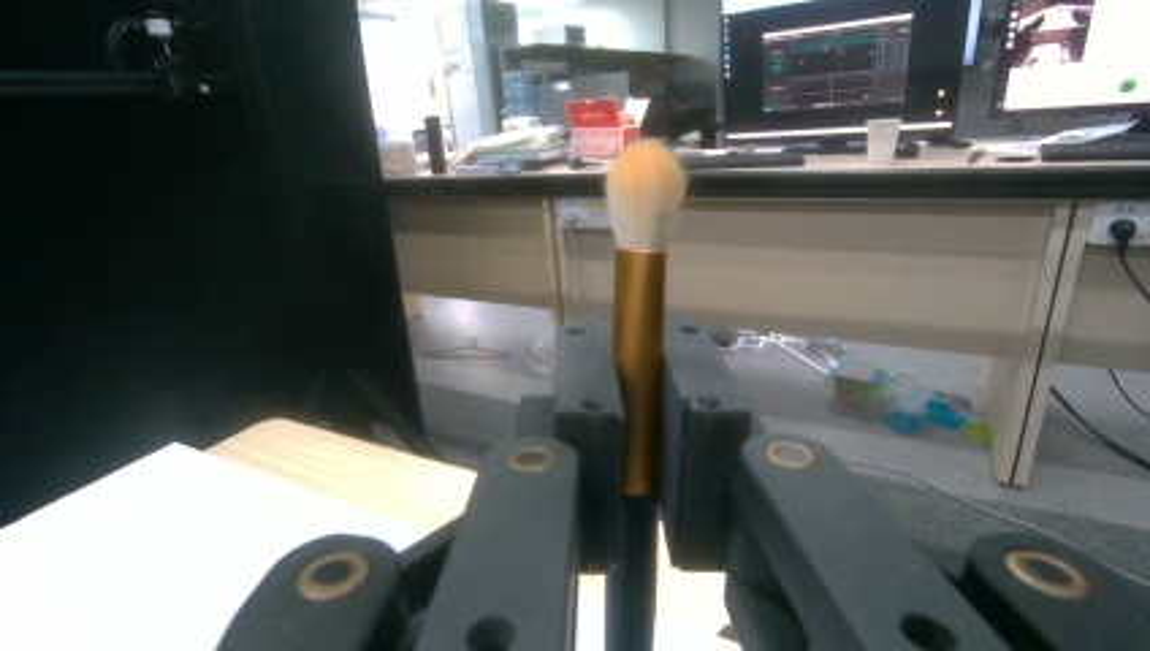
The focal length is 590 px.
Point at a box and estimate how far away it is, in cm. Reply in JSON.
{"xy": [606, 128], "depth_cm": 176.7}
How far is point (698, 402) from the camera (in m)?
0.077
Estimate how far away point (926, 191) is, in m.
0.844
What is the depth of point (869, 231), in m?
1.273
